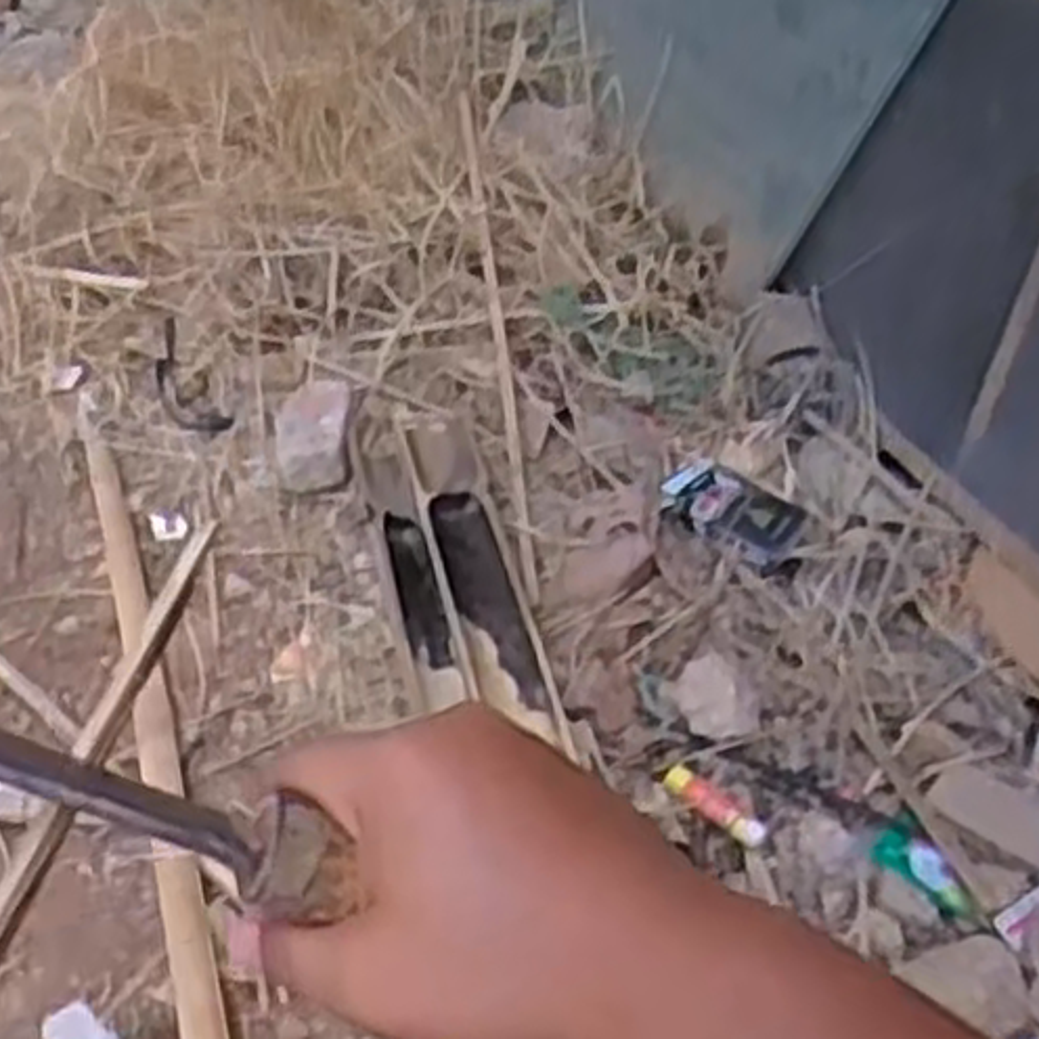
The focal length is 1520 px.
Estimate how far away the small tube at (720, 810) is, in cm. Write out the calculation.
Edges: (666, 770), (764, 843)
Physical span ≈ 8.1 cm
Span in the image = √((764 - 666)² + (843 - 770)²) = 122 px
Depth = focal length × physical span / span in the image = 1520 × 8.1 / 122 = 100.9 cm
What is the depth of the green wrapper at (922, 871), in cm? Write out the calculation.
Edges: (875, 835), (974, 911)
Physical span ≈ 7.7 cm
Span in the image = √((974 - 875)² + (911 - 835)²) = 125 px
Depth = focal length × physical span / span in the image = 1520 × 7.7 / 125 = 93.6 cm
